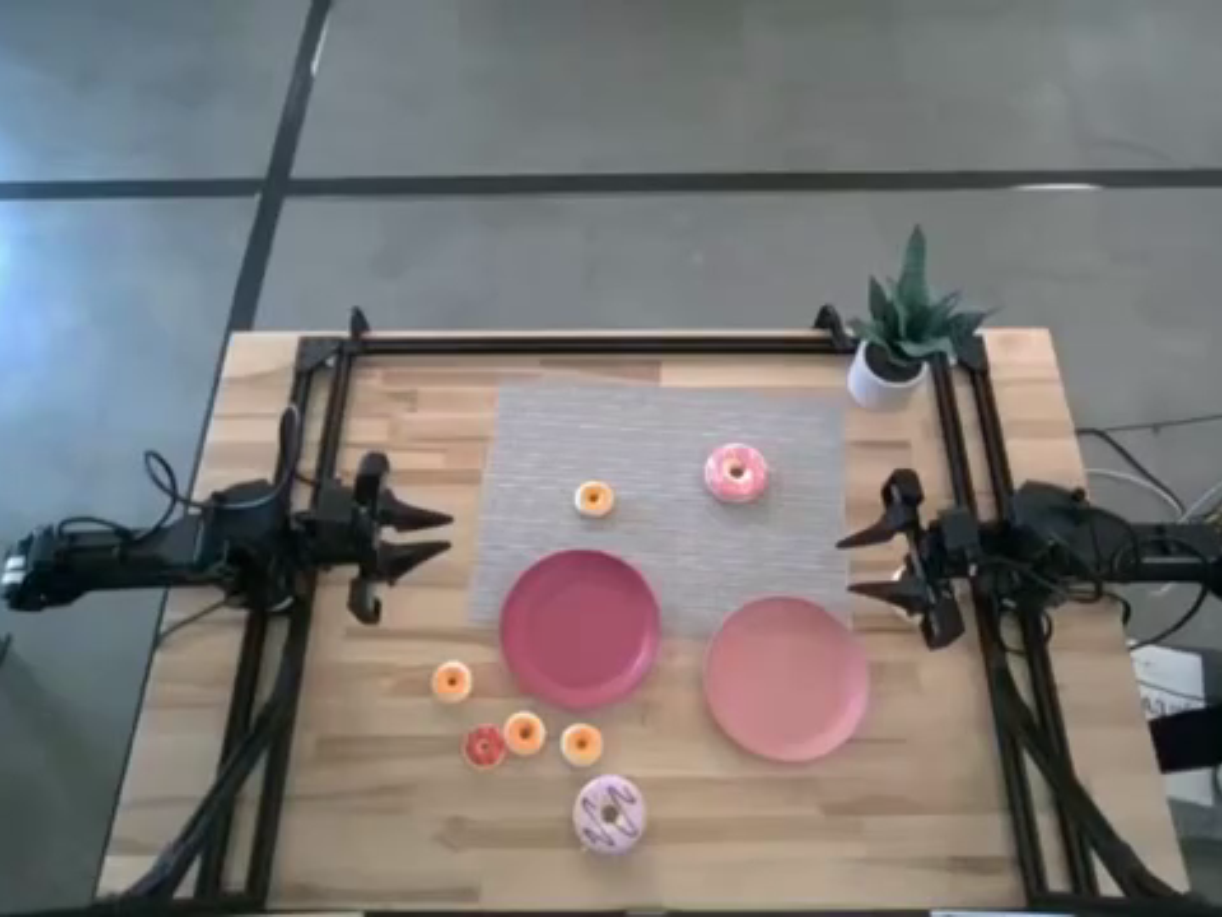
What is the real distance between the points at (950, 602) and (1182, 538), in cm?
27.3
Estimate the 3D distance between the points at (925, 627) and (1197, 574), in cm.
33.2
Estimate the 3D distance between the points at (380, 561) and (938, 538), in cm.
58.1
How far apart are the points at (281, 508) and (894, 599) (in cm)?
63.9
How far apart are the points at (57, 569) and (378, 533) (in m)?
0.34
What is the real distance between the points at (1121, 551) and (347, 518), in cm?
79.9
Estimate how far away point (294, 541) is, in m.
0.86
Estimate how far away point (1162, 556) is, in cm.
85.0
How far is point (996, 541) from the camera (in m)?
0.84
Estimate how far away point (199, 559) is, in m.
0.85
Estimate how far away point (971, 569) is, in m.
0.79
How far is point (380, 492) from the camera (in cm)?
91.2
